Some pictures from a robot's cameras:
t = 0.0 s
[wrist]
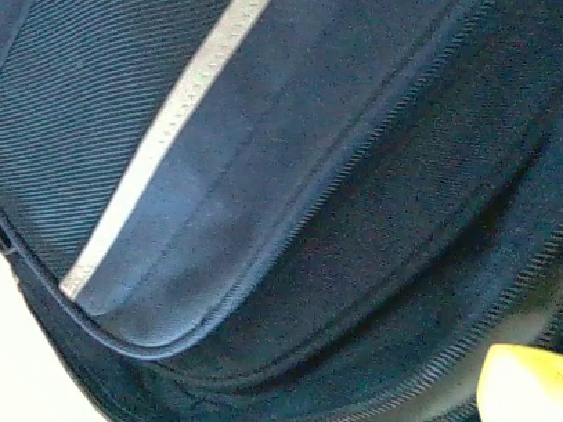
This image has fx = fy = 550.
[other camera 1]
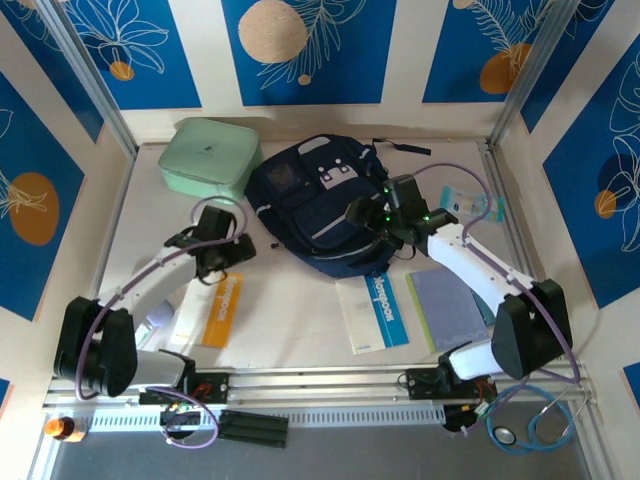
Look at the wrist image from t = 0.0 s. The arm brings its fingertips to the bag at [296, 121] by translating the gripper two centimetres right, one centimetre up and nine centimetres forward.
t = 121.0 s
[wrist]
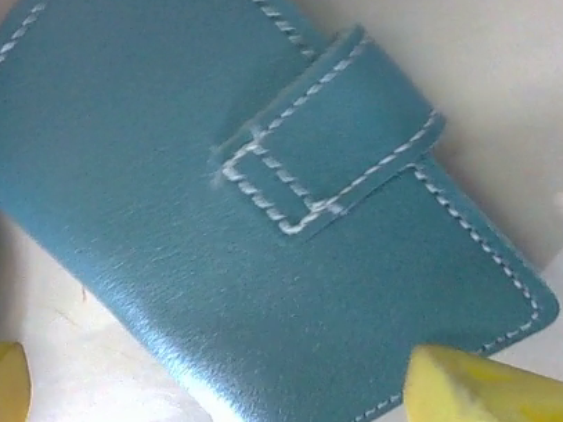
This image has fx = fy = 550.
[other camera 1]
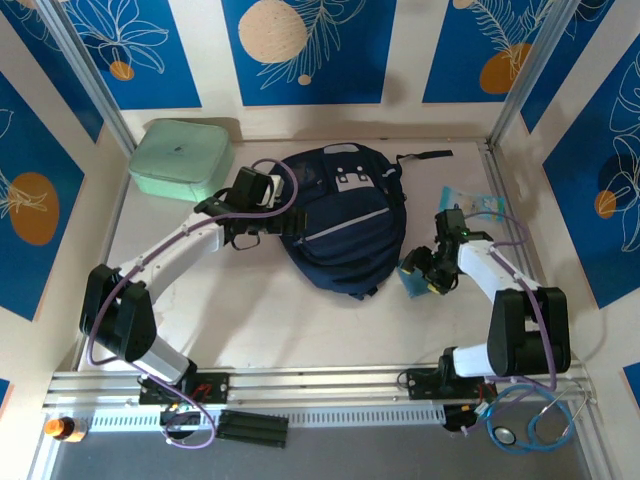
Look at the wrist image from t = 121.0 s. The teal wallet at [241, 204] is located three centimetres from the end effector's fingertips.
